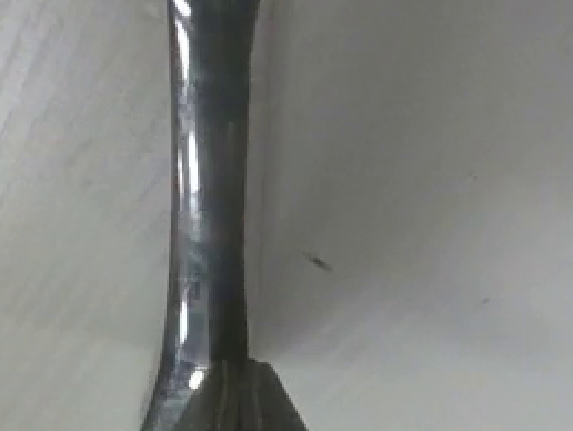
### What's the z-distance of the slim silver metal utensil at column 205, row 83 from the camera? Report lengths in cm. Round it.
11

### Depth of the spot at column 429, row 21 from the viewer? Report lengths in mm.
104

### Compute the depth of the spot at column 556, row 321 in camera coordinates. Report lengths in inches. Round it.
5

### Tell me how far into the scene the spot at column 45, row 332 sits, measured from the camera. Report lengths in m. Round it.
0.15

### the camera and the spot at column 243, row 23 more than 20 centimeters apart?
no

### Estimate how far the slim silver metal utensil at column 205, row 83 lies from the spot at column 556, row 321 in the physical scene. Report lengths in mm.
70

